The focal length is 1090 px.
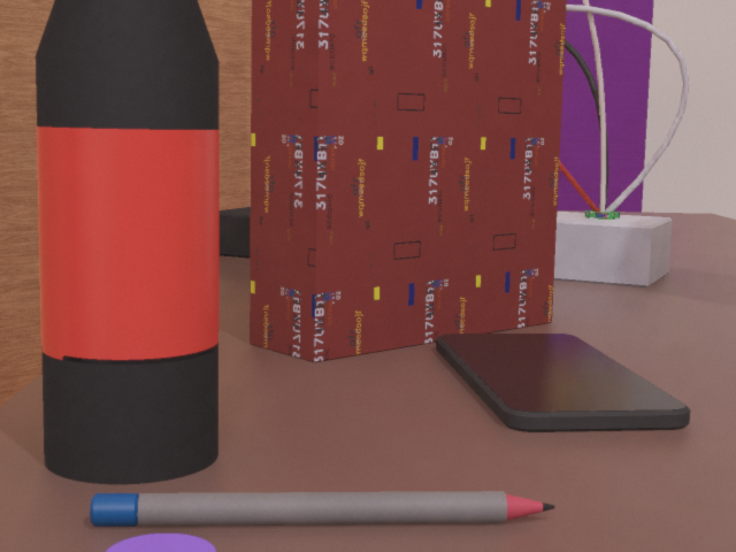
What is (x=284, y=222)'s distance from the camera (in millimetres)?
547

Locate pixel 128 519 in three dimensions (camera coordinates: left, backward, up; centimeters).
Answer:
(6.9, -31.5, -7.0)

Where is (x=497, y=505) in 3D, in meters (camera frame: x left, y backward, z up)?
(-0.038, -0.324, -0.068)

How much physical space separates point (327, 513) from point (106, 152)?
0.130 m

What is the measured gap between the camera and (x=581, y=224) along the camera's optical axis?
82.5 cm

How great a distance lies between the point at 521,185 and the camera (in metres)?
0.625

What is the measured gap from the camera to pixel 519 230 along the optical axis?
2.062ft

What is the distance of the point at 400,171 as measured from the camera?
0.561 m

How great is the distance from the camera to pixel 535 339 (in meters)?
0.566

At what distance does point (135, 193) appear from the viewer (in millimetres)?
343

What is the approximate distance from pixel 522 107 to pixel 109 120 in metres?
0.329

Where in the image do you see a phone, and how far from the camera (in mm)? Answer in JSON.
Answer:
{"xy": [558, 384], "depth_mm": 470}

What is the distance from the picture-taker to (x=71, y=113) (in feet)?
1.118

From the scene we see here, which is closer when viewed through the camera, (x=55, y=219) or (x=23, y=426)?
(x=55, y=219)

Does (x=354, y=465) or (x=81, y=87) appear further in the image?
(x=354, y=465)

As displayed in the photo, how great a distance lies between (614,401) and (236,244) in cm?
54.2

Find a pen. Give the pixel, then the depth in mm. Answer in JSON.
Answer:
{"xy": [308, 508], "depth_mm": 319}

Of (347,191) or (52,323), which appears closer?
(52,323)

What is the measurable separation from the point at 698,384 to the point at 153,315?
27.8 cm
